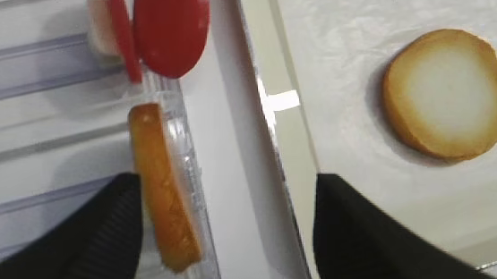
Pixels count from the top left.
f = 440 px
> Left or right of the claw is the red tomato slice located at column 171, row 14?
left
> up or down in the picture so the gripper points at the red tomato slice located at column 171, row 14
up
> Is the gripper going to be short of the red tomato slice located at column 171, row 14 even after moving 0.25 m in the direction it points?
no
